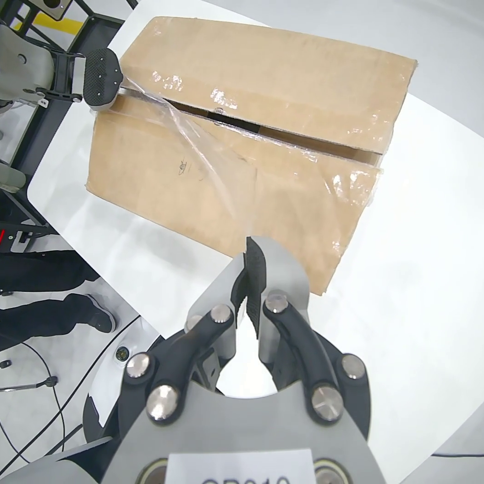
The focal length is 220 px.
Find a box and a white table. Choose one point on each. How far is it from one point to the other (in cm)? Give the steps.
Box: at (262, 83), depth ≈ 21.5 cm
White table: at (449, 238), depth ≈ 32.4 cm
Offset across the image ≈ 33.0 cm
Depth offset = 32.4 - 21.5 = 10.9 cm
Distance = √(offset across the image² + depth offset²) = √(33.0² + 10.9²) = 34.8 cm
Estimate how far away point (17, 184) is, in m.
0.723
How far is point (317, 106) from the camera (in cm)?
19.8
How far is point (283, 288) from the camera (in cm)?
9.2
